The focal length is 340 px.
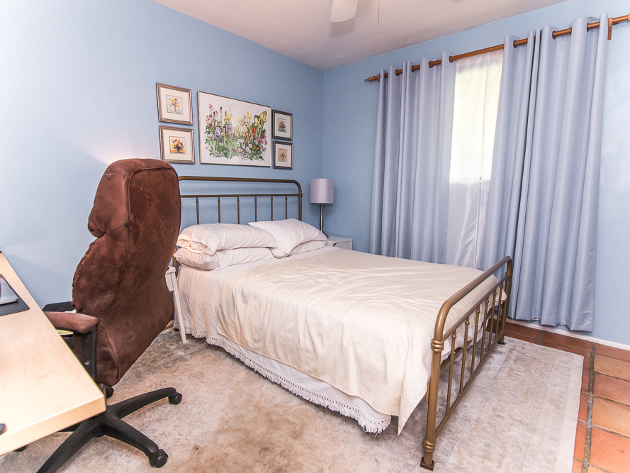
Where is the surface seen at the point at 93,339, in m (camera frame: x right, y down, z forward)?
(-0.80, 0.37, 1.22)

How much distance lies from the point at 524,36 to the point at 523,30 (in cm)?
5

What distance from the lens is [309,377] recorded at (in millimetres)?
1920

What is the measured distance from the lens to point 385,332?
1.61 metres

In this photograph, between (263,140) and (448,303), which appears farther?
(263,140)

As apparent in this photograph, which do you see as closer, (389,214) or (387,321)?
(387,321)

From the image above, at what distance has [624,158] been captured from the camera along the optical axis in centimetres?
256

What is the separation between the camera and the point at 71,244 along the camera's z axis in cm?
242

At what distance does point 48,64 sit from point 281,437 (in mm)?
2692

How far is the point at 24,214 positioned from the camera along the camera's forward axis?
2199 mm

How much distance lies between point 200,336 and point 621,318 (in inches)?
128

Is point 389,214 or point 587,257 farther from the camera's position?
point 389,214

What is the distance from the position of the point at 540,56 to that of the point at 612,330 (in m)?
2.24

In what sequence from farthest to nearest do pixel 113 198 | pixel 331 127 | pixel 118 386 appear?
pixel 331 127 > pixel 118 386 > pixel 113 198

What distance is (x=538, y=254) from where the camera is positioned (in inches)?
114

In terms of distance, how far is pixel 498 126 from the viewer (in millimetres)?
2977

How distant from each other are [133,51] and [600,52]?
3.47 meters

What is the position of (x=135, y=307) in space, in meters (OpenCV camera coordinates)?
(-0.74, 0.29, 1.41)

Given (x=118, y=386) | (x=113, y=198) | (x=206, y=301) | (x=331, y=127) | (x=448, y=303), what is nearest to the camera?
(x=113, y=198)

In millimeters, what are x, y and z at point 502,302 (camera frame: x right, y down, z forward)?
(1397, 492, 2563)

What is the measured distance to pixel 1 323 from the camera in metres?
0.98

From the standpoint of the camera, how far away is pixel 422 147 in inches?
135

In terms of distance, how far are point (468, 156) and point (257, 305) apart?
2.42 meters
